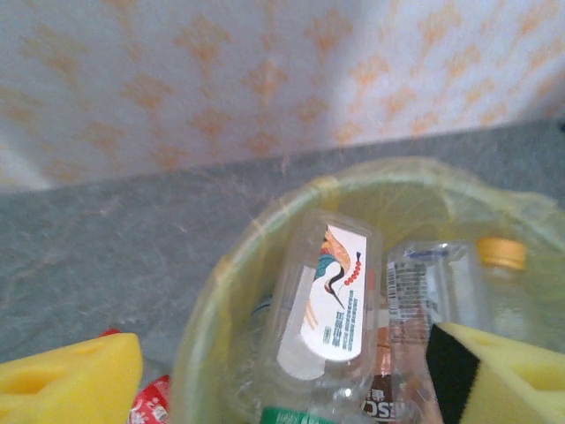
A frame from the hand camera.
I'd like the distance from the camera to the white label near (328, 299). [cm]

The depth is 18.2 cm.

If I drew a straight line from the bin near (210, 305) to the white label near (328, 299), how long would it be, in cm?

Best guess: 6.2 cm.

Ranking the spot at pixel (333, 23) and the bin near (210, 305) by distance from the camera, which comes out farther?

The spot at pixel (333, 23).

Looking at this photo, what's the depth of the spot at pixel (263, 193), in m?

It's 0.543 m away.

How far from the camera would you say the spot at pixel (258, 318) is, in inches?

Maybe 10.8 in.

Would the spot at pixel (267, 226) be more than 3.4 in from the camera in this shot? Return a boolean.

True

